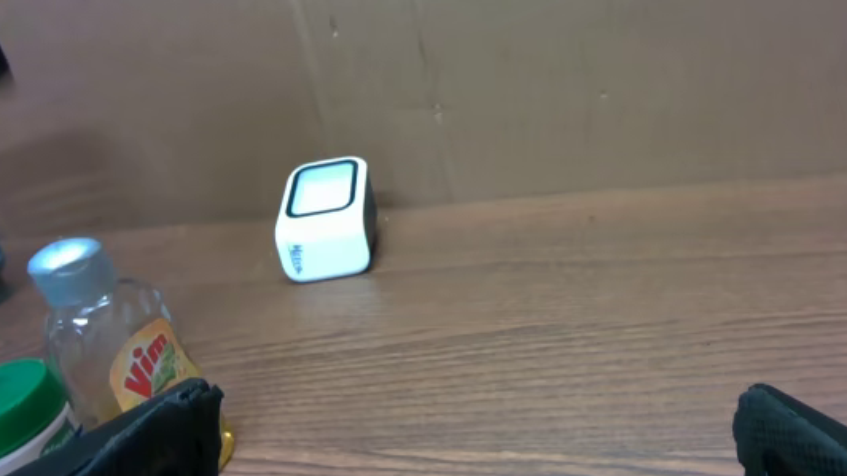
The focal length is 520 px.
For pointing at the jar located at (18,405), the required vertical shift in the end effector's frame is down.
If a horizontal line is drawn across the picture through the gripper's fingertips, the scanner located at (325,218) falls above it.
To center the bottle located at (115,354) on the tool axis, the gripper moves 0.197 m to the left and 0.103 m down.
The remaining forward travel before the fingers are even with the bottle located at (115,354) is 0.141 m.
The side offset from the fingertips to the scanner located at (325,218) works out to 0.165 m to the left.
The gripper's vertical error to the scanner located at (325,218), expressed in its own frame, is 0.138 m down.
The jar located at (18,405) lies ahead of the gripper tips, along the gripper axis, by 0.142 m.
